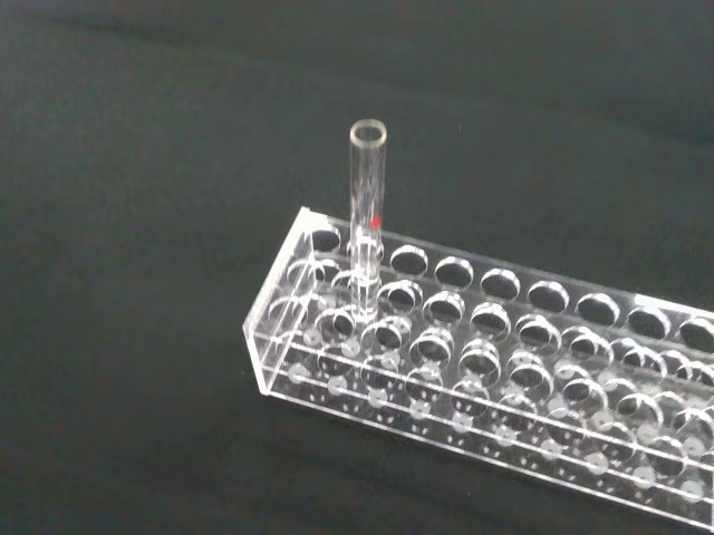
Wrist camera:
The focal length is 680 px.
Camera-to-spot at pixel (288, 458) range?
=> About 36.5 cm
Of the spot at pixel (249, 273) and the spot at pixel (269, 49), which is a longer way from the camera?
=> The spot at pixel (269, 49)
Report the point-to-point distance between the spot at pixel (684, 309) and the spot at pixel (57, 100).
=> About 45.9 cm
Is the distance from the camera to the spot at pixel (248, 112) greater than the distance to the spot at pixel (684, 309)? True or false?
=> True
what is distance between the spot at pixel (249, 273) and the spot at pixel (200, 93)
=> About 18.0 cm
Along the viewing direction, how far away is the spot at pixel (200, 93)?
=> About 53.4 cm
